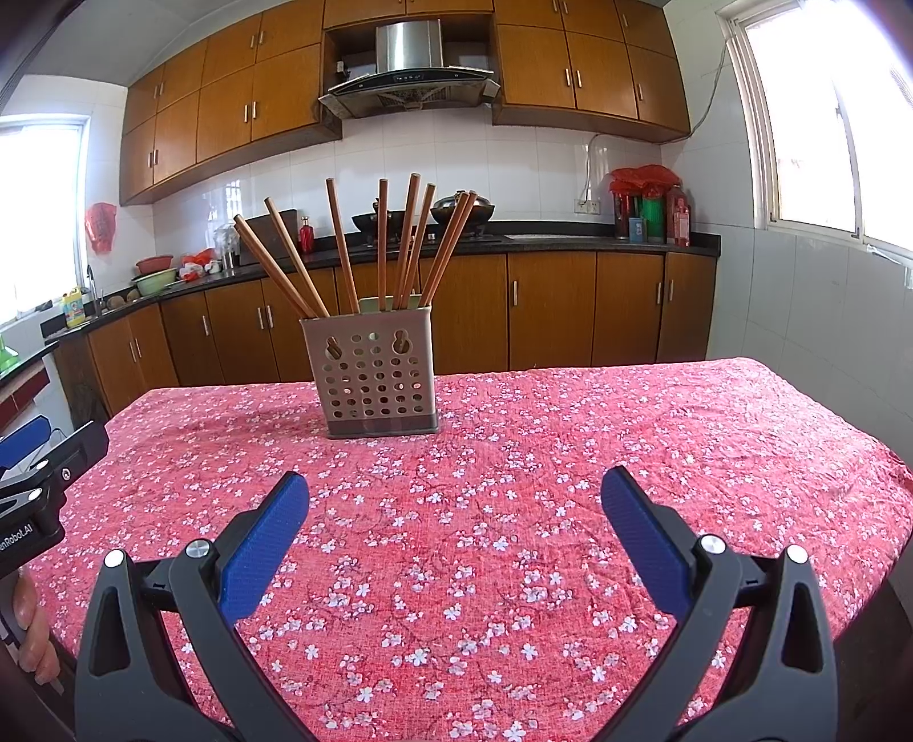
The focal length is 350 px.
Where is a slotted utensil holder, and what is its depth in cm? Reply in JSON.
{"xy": [372, 364], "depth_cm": 36.2}
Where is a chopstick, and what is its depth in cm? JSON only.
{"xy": [315, 302], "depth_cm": 32.8}
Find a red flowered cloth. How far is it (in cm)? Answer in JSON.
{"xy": [457, 588], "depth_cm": 21.0}
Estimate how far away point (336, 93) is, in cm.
125.2
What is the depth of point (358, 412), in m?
0.386
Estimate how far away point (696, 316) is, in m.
1.582
